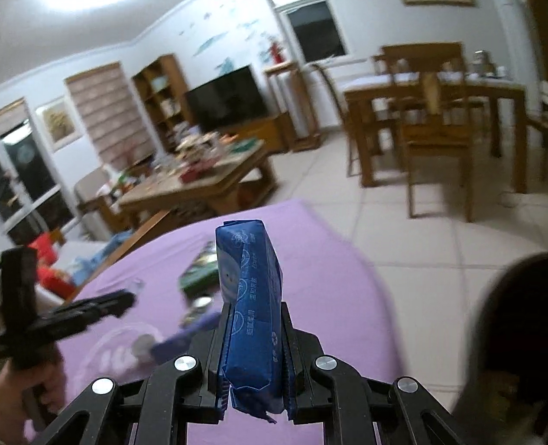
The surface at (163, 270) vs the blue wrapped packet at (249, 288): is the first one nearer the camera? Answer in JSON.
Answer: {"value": false}
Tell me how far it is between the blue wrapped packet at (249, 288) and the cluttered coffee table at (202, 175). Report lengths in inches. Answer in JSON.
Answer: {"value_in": 78.6}
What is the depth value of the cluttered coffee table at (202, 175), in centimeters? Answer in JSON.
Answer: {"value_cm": 198.7}
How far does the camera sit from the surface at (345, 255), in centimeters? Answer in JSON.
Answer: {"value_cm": 33.9}
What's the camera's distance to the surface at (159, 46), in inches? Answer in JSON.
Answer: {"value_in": 141.7}
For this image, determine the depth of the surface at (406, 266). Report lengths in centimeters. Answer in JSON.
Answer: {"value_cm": 126.7}
